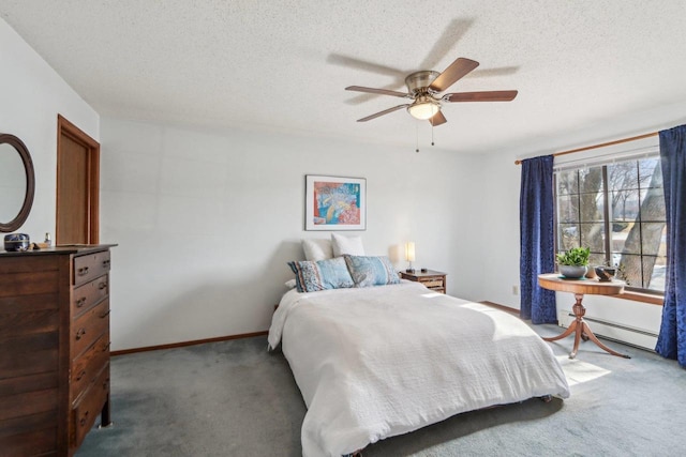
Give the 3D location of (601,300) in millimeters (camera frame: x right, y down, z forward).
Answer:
(2874, 797, 3561)

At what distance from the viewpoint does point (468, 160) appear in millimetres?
5059

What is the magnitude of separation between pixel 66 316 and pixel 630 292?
4684 mm

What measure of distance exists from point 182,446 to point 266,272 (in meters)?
2.10

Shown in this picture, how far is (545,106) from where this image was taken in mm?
3018

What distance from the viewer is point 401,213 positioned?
4570 mm

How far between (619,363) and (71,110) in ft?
17.0

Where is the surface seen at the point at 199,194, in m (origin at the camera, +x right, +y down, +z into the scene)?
(-1.59, -0.38, 3.57)

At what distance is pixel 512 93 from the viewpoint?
83.7 inches

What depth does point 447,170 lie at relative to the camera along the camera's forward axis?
4.91 m

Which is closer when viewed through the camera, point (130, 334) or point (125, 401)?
point (125, 401)

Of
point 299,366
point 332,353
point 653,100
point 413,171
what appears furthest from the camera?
point 413,171

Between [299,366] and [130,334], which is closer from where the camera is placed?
[299,366]

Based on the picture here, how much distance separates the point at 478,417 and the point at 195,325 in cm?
289

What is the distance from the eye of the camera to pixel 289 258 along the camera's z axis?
12.9ft

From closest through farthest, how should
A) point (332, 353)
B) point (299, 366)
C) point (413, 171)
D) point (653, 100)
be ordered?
point (332, 353)
point (299, 366)
point (653, 100)
point (413, 171)

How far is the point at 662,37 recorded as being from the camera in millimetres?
1924

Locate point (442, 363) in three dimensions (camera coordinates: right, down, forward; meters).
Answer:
(0.61, 0.83, 1.96)

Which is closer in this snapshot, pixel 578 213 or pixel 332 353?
pixel 332 353

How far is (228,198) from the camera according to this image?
3680 mm

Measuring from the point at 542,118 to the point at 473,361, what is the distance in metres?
2.70

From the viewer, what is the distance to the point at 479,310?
250 centimetres

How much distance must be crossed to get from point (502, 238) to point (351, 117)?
2.98 metres
